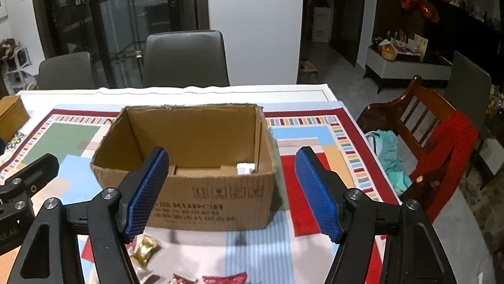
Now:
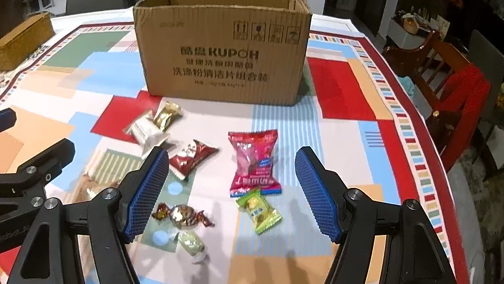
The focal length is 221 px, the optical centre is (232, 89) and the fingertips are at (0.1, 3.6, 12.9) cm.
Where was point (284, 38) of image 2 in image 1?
[247, 195]
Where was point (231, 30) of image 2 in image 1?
[191, 193]
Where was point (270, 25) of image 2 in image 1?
[230, 188]
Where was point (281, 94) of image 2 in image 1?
[251, 223]
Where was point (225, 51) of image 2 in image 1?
[189, 205]
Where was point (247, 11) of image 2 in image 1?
[204, 180]
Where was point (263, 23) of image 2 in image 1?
[222, 187]
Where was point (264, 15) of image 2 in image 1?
[222, 181]
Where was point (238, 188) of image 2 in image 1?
out of view
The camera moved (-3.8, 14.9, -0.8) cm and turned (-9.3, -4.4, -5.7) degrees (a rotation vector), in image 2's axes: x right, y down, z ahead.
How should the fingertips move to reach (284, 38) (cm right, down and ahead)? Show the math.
Match in image 1: (247, 195)
Lens distortion: too large to triangulate
Estimated depth ≈ 26.1 cm
Right of the camera ≈ 6.4 cm
Down from the camera ≈ -6.2 cm
From the fingertips = (right, down, depth) − fingertips = (6.4, -6.2, 26.1) − (0.1, 3.6, 12.9) = (6.3, -9.8, 13.2) cm
Between the fingers? no
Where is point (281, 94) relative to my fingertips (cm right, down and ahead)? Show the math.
Match in image 1: (251, 223)
Lens distortion: too large to triangulate
Estimated depth ≈ 31.7 cm
Right of the camera ≈ 7.2 cm
Down from the camera ≈ 0.8 cm
From the fingertips = (right, down, depth) − fingertips = (7.2, 0.8, 31.7) − (0.1, 3.6, 12.9) = (7.1, -2.8, 18.8) cm
Between the fingers? no
